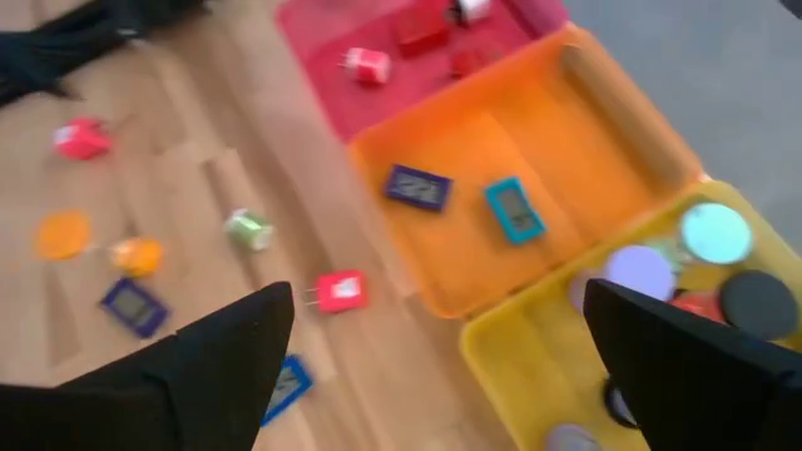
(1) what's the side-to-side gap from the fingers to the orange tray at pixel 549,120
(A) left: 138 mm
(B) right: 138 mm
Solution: B
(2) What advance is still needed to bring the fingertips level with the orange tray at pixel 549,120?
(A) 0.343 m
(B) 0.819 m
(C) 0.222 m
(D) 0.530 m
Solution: A
